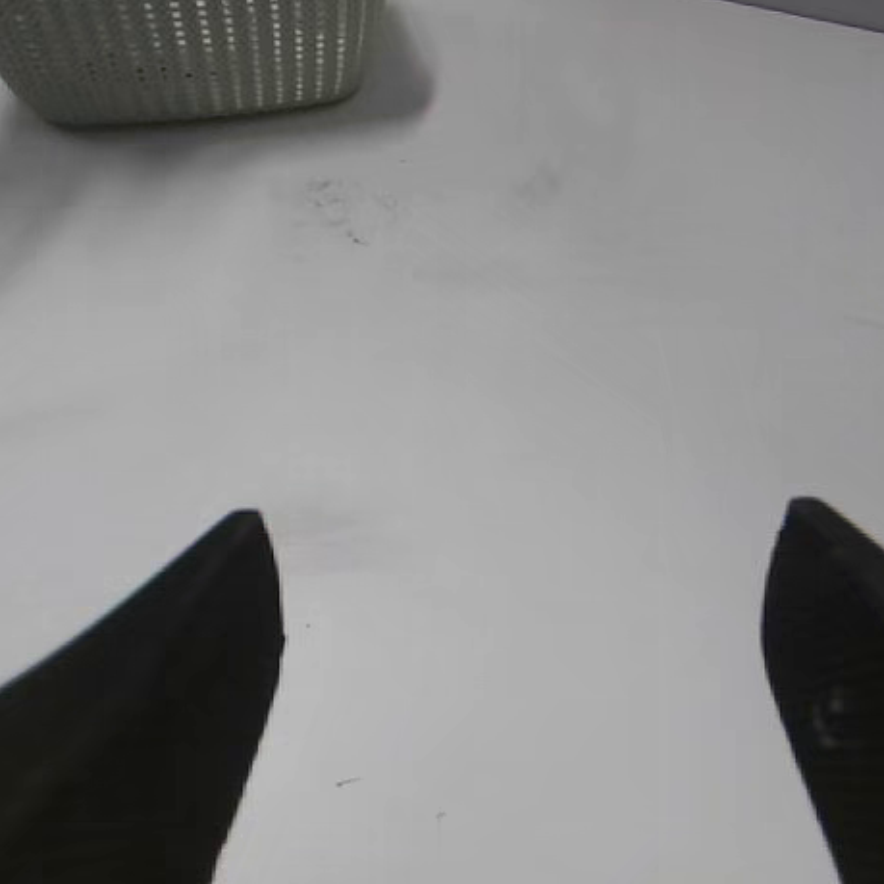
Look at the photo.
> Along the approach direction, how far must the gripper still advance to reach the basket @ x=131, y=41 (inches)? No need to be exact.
about 15 in
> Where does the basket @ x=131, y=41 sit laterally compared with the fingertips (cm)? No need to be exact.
left: 18 cm
